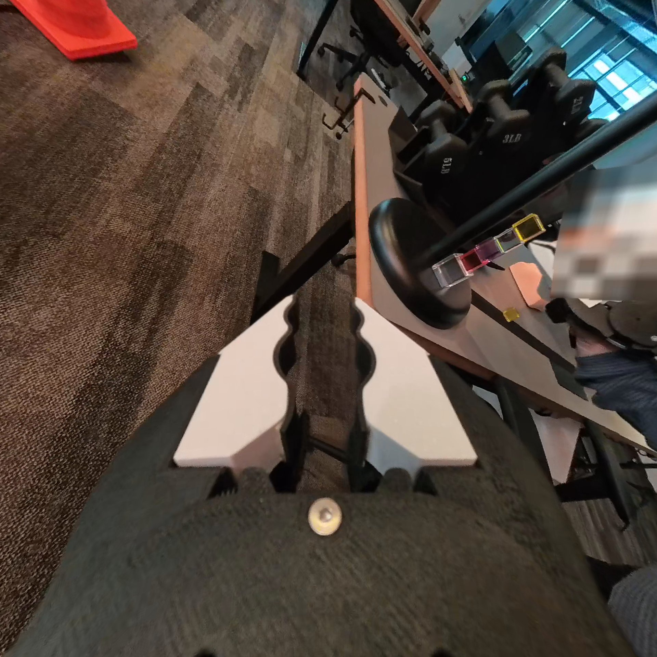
### depth check: the spot at (274,131) vs the spot at (642,630), which is farther
(a) the spot at (274,131) (b) the spot at (642,630)
(a)

### Straight-line distance, the spot at (224,432) to the spot at (316,198)?
(a) 118.2 centimetres (b) 55.1 centimetres (c) 173.0 centimetres (d) 80.7 centimetres
(c)

### What's the as-the-crow-flies distance from the spot at (641,374) to the spot at (642,630)?
(a) 10.6 centimetres (b) 21.6 centimetres
(b)

### farther from camera: the spot at (641,374) than the spot at (37,354)?
(a) Yes (b) No
(b)

### Which one is more in the foreground, the spot at (313,220) or the spot at (224,432)?
(a) the spot at (313,220) (b) the spot at (224,432)
(b)

### Under 80 centimetres from the camera, the spot at (316,198)?
(a) No (b) Yes
(a)

